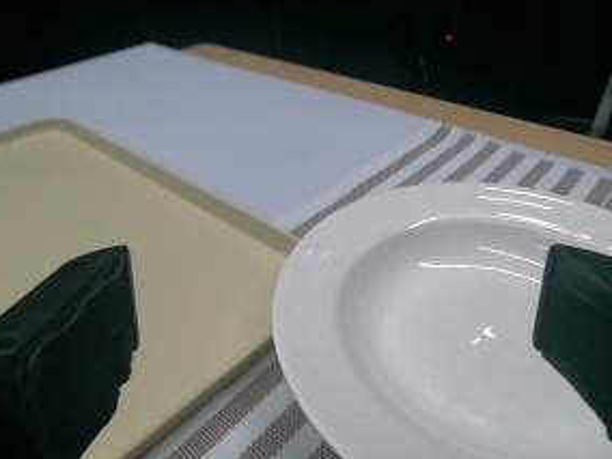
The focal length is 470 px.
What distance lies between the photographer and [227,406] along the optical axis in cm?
21.3

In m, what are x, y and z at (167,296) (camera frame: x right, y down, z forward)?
(-0.080, 0.039, 0.269)

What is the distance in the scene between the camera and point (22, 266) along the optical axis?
29.3 centimetres

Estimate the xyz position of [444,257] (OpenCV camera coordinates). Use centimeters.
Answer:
(8.1, 1.6, 27.4)

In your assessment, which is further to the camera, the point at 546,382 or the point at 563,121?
the point at 563,121

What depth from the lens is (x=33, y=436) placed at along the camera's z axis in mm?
59

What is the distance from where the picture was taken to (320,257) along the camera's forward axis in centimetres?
24.7

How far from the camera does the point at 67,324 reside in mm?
66

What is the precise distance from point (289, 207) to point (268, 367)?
142mm

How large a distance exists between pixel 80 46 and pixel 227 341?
801 millimetres

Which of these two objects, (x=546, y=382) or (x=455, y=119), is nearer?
(x=546, y=382)

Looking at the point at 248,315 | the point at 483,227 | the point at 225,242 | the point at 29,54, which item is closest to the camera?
the point at 248,315

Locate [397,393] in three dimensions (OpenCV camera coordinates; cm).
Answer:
(4.0, 7.2, 20.5)

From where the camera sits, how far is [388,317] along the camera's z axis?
0.796ft

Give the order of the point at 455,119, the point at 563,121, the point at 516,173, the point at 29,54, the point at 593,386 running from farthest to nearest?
1. the point at 563,121
2. the point at 29,54
3. the point at 455,119
4. the point at 516,173
5. the point at 593,386

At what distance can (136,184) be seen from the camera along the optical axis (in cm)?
37.2

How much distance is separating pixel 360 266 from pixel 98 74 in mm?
517

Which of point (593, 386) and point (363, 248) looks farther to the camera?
point (363, 248)

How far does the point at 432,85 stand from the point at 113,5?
1.407 meters

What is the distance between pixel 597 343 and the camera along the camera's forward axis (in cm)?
8.0

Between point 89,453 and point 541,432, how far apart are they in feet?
0.619

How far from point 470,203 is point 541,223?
0.132ft

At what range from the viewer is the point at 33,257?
30.1 centimetres
